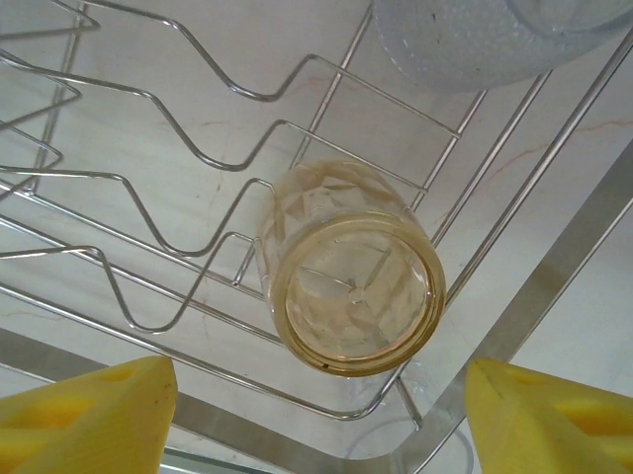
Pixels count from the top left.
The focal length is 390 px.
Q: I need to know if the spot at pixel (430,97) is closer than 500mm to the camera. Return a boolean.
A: True
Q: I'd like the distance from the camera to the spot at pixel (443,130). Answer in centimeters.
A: 20.5cm
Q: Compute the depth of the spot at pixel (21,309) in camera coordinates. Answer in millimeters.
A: 240mm
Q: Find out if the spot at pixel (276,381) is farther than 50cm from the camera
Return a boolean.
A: False
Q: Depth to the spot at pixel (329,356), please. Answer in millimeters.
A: 127mm
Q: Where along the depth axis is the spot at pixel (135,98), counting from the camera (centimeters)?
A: 19.9cm
